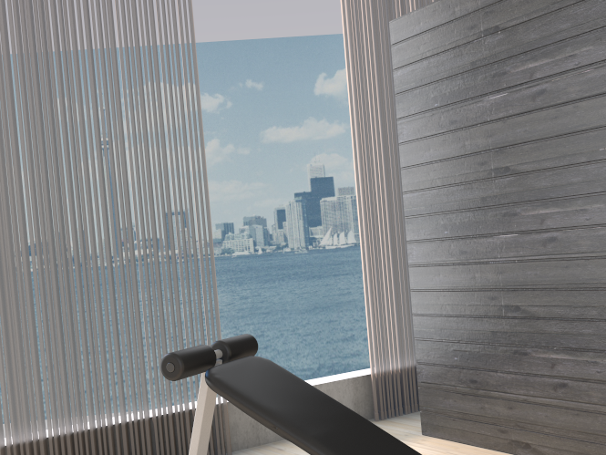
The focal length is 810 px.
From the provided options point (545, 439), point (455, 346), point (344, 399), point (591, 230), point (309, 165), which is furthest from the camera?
point (309, 165)

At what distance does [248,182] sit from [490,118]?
98.2 feet

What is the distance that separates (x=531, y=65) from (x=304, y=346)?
30344mm

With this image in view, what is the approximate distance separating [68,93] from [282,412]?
7.01 feet

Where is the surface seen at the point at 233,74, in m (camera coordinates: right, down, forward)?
(-2.80, -6.21, 33.50)

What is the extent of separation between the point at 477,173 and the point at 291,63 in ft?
100

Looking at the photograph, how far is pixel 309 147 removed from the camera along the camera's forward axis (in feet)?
110

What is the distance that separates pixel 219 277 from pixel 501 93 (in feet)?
98.5

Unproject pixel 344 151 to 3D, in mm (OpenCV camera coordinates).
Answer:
(1743, -3111, 33592)

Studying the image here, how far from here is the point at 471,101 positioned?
3.73 m

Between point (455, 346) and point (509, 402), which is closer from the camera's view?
point (509, 402)

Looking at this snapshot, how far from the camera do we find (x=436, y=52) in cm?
391

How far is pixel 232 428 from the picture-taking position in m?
4.16

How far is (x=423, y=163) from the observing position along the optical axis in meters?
4.04

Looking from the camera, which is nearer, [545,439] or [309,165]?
[545,439]

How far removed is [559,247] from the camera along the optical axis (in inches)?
131

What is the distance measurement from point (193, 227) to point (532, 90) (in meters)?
1.73

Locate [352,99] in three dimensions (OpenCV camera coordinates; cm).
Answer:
(28, -72, 462)

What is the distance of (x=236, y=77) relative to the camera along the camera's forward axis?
110 ft

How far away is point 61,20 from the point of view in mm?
3763

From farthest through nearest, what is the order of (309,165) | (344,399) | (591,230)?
(309,165)
(344,399)
(591,230)

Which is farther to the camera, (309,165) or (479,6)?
(309,165)

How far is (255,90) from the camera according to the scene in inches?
1318
